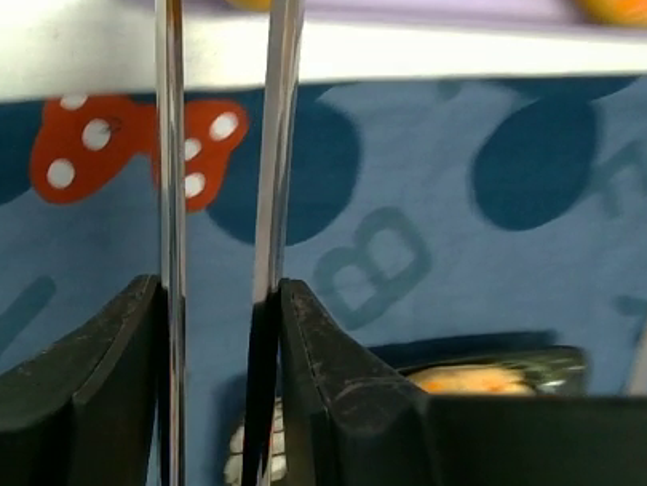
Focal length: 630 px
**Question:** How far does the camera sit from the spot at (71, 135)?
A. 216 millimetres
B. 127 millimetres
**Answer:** A

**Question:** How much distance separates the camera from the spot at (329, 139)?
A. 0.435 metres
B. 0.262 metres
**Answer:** B

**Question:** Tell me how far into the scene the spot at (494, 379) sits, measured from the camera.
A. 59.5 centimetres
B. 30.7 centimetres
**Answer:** B

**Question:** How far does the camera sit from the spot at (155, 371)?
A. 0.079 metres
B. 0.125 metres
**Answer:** B

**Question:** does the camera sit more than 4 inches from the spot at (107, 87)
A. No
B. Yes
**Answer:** B

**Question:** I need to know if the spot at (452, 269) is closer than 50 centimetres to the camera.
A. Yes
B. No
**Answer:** A

